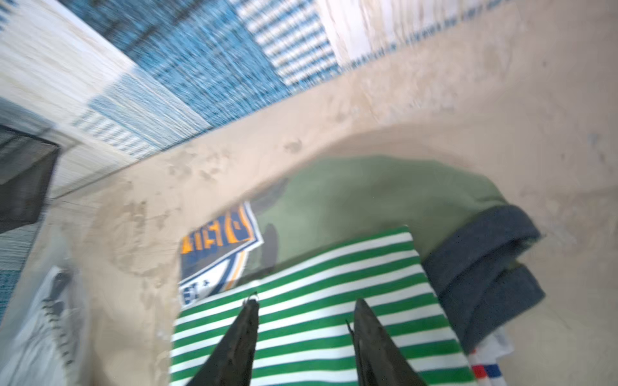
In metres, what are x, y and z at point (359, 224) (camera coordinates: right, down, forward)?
(0.036, 0.021, 0.145)

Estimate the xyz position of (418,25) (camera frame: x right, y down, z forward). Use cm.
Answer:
(10.6, -14.5, 20.3)

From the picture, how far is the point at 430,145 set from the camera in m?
0.18

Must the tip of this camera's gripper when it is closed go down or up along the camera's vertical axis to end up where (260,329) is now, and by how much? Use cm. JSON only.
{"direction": "down", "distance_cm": 3.7}

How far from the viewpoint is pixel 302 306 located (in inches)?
5.39

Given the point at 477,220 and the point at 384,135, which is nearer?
the point at 477,220

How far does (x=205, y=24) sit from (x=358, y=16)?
0.15m

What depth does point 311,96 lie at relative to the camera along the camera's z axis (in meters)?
0.26

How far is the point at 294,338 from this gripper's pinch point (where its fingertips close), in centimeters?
5.2

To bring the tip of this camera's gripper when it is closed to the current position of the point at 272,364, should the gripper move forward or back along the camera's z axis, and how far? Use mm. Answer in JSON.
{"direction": "forward", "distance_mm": 40}

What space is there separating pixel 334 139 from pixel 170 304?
0.25m

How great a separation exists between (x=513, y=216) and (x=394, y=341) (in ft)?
0.28

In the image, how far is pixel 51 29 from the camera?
0.724 feet

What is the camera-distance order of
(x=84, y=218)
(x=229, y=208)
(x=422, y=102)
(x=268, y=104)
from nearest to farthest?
1. (x=422, y=102)
2. (x=229, y=208)
3. (x=268, y=104)
4. (x=84, y=218)

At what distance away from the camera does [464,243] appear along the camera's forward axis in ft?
0.38

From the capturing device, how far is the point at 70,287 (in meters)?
0.37

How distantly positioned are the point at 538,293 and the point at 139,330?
36.6cm

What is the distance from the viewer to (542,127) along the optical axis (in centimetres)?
14.6

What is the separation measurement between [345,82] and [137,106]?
0.960 feet

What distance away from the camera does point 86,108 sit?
1.030 ft

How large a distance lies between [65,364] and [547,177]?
1.852 feet

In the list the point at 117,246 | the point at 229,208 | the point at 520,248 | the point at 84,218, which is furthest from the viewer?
the point at 84,218

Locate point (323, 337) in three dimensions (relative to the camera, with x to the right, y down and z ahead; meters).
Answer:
(0.010, 0.079, 0.125)

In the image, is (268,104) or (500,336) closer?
(500,336)

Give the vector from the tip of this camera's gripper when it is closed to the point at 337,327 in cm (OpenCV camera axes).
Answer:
(1.7, 2.2, 2.8)

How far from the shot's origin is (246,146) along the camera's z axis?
0.914 ft

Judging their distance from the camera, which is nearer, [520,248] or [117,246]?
[520,248]
